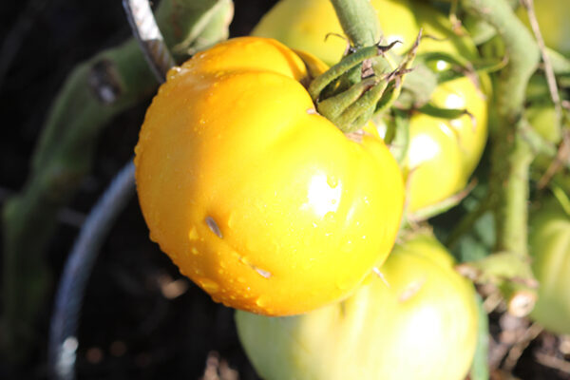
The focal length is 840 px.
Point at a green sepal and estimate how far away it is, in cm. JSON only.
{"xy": [444, 112], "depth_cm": 28.7}
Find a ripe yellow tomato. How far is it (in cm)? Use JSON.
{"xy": [262, 183], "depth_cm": 22.1}
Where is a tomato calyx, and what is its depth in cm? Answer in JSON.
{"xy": [360, 85], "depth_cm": 22.2}
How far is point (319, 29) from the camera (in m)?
0.29
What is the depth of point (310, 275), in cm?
22.9
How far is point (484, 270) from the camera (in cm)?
30.9
